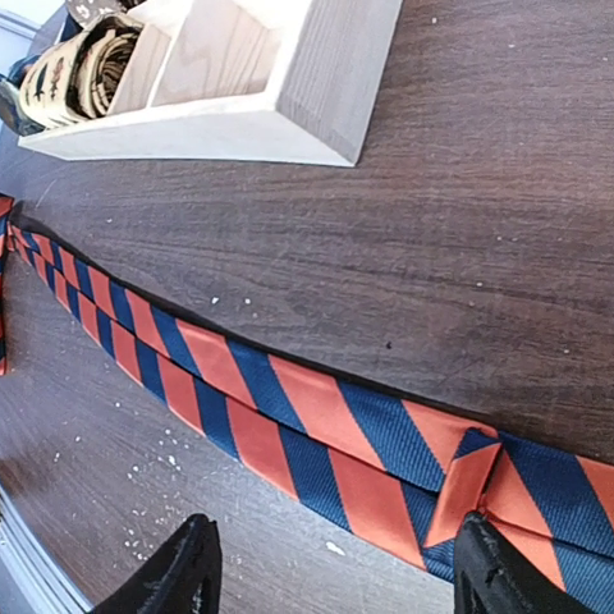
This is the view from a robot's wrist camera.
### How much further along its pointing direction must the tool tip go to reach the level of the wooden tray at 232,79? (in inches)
Approximately 6.3in

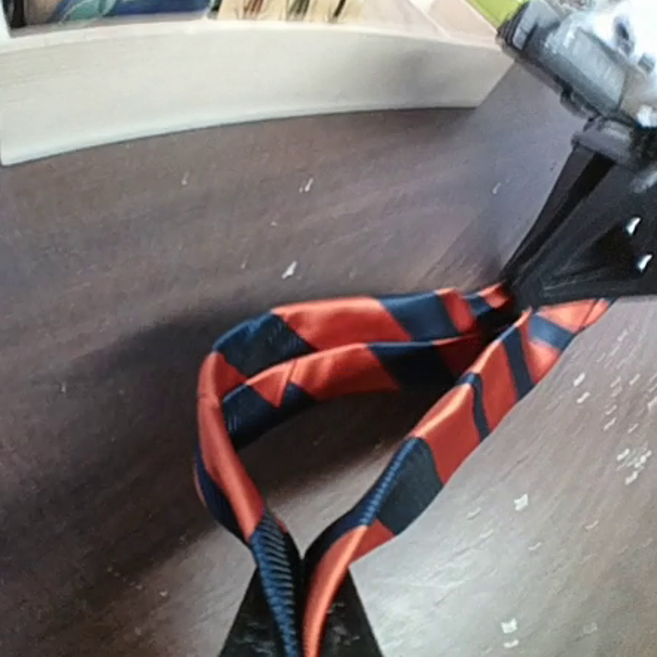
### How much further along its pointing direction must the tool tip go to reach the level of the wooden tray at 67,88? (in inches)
Approximately 4.2in

